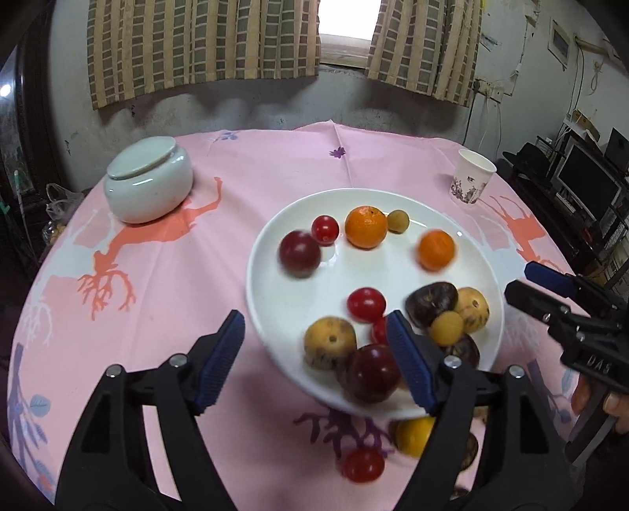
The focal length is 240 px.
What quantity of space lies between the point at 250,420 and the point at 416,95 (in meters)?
1.116

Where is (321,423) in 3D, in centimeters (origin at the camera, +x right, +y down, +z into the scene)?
(0.5, 12.7, 14.3)

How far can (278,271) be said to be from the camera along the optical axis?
223 millimetres

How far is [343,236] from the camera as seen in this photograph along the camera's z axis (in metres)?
0.270

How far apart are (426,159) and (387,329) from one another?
44.0cm

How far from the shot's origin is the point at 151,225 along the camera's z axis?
0.873 feet

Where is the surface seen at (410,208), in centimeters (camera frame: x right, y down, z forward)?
(12.2, -5.3, 28.8)

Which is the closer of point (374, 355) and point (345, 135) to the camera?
point (374, 355)

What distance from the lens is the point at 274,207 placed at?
0.292m

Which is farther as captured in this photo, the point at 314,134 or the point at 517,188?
the point at 517,188

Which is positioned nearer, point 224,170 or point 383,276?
point 383,276

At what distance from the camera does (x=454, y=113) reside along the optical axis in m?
0.838

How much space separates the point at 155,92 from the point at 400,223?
999mm

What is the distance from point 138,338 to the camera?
0.541ft

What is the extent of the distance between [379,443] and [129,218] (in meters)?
0.363

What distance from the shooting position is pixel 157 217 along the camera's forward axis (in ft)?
0.875

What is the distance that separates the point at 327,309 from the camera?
0.209 m
